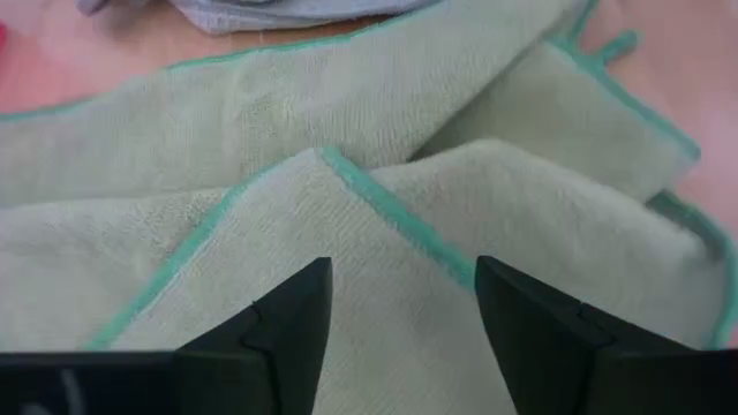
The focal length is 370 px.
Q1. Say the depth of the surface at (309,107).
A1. 17.5 cm.

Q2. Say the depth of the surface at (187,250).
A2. 14.1 cm.

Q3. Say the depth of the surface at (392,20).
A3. 20.4 cm.

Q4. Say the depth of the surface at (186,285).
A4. 14.1 cm.

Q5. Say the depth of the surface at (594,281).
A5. 12.0 cm.

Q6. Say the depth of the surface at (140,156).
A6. 19.0 cm.

